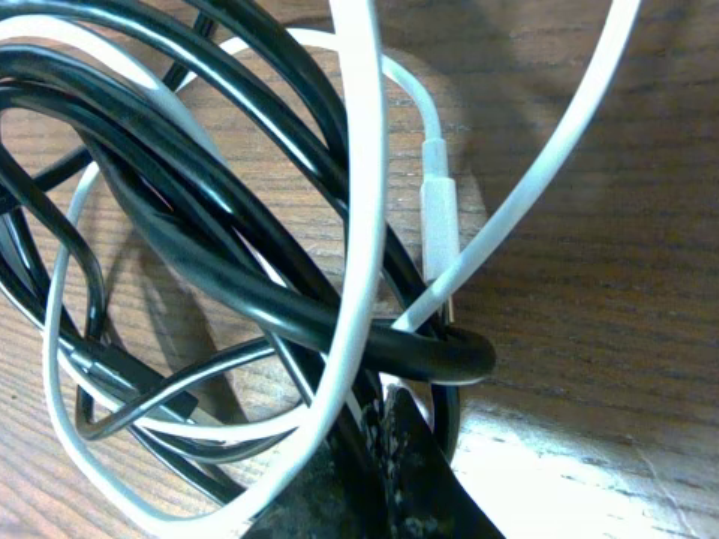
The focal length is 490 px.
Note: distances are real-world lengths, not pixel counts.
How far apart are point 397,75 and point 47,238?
0.440 ft

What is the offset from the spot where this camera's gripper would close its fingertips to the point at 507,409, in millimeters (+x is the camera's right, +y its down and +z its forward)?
(30, -5, 5)

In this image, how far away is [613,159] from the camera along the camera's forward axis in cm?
8.5

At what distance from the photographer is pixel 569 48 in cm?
8.5

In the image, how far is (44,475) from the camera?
18.8 centimetres

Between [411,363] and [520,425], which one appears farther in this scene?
[520,425]

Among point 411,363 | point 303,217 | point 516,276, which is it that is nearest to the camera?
point 411,363

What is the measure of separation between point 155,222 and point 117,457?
12.5 cm

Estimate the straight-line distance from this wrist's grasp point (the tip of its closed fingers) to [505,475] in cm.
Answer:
3.3

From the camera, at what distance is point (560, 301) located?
0.303ft

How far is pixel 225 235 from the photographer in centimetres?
7.4

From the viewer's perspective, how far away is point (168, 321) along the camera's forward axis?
142mm

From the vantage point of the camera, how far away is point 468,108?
9.5 cm

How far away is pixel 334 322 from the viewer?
6.7 centimetres

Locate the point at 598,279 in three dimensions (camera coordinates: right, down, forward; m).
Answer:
(0.044, 0.002, 0.089)

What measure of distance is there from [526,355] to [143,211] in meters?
0.075

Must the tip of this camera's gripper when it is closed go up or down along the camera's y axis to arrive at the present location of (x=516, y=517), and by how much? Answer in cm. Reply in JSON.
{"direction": "down", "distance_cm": 1.8}

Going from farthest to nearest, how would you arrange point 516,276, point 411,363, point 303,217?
point 303,217, point 516,276, point 411,363

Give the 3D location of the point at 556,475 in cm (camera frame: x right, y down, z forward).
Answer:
(4.0, 4.2, 9.8)

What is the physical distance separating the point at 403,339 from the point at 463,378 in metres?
0.013

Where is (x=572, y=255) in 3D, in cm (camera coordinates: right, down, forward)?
(4.0, -0.3, 9.0)

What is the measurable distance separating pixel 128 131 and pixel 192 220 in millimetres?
19

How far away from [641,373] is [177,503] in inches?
5.45

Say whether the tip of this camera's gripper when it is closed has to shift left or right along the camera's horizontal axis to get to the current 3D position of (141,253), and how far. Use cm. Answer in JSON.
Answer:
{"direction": "left", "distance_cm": 6.4}

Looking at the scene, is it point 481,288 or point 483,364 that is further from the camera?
point 481,288

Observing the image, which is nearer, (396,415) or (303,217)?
(396,415)

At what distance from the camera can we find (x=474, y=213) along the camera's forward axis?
0.319ft
